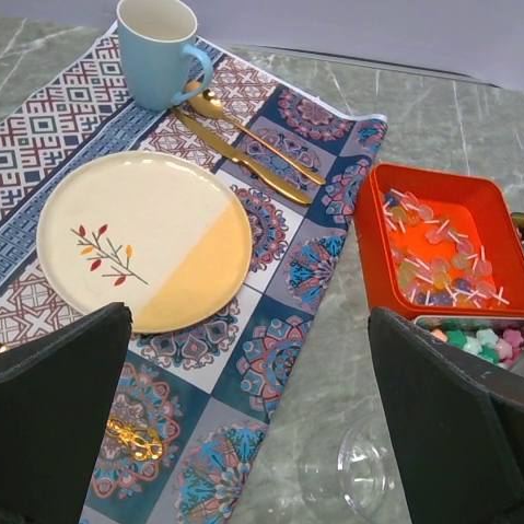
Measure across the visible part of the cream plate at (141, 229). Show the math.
Physical size ≈ 20.7 cm
Edges: (45, 205), (246, 275)
Size in the image = √((246 - 45)² + (275 - 205)²) = 213 px
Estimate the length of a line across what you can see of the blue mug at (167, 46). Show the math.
Physical size ≈ 8.5 cm
Edges: (122, 61), (195, 38)
Size in the image = √((195 - 122)² + (61 - 38)²) = 77 px
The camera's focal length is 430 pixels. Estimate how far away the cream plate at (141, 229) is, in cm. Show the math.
Distance from the camera = focal length · physical size / size in the image = 430 · 20.7 / 213 = 41.8 cm
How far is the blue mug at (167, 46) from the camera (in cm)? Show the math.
Distance from the camera = focal length · physical size / size in the image = 430 · 8.5 / 77 = 47.5 cm
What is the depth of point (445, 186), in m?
0.55
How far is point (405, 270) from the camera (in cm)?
49.8
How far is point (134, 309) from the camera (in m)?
0.40
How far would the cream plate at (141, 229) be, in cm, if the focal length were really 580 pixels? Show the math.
Distance from the camera = focal length · physical size / size in the image = 580 · 20.7 / 213 = 56.4 cm
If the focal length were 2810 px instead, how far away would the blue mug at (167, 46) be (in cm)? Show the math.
Distance from the camera = focal length · physical size / size in the image = 2810 · 8.5 / 77 = 310.2 cm
